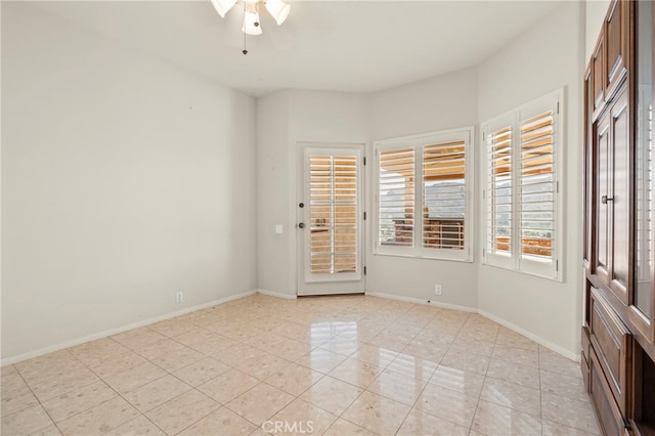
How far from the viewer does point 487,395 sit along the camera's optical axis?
205cm

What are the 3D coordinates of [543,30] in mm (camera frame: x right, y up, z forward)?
(1924, 1669, 2742)

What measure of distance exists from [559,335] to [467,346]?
762 mm

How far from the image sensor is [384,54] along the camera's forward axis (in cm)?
335

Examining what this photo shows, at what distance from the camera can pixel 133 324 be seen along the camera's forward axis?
3.23 meters

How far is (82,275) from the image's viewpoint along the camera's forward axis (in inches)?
113

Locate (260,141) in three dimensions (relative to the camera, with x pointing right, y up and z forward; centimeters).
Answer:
(-100, 113, 458)

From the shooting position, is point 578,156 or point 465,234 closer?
point 578,156

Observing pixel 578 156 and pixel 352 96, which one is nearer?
pixel 578 156

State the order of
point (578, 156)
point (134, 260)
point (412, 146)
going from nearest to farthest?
point (578, 156), point (134, 260), point (412, 146)

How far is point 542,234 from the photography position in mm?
2787

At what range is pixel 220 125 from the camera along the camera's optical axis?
4129mm

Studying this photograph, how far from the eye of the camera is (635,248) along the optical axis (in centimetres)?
114

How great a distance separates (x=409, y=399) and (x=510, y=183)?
2296mm

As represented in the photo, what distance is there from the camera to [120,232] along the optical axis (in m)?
3.12

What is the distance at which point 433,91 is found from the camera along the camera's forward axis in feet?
12.8

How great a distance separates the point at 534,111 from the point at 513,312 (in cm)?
197

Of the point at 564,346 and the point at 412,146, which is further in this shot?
the point at 412,146

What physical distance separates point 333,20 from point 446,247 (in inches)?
108

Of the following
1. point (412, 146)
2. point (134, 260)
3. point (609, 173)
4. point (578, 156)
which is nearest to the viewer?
point (609, 173)

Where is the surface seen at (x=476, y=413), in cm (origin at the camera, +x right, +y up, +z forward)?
(90, -119, 187)

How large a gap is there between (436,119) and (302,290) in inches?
113

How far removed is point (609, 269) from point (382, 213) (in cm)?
287
